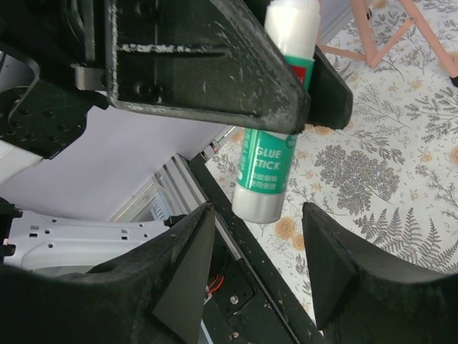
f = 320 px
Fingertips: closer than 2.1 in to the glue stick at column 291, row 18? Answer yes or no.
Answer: No
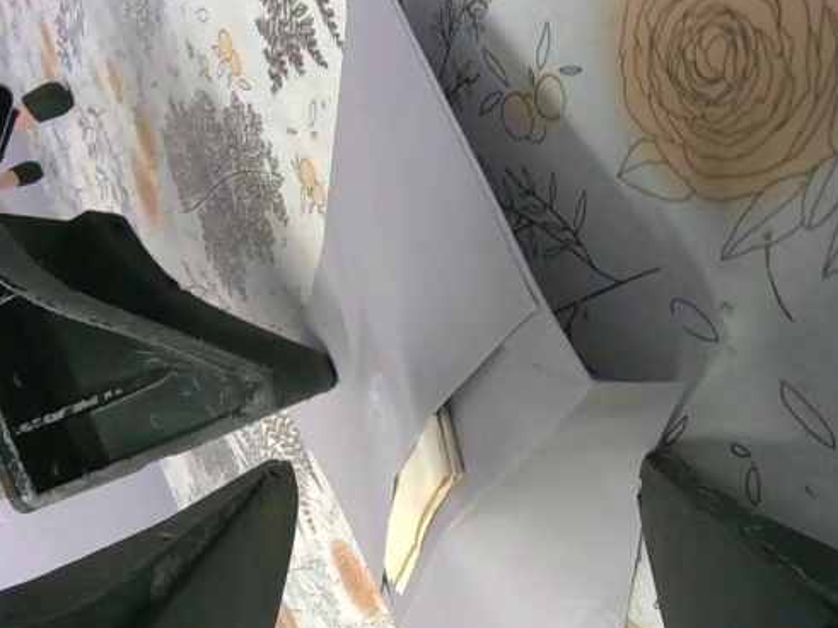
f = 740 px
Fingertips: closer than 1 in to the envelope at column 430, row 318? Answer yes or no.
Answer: No
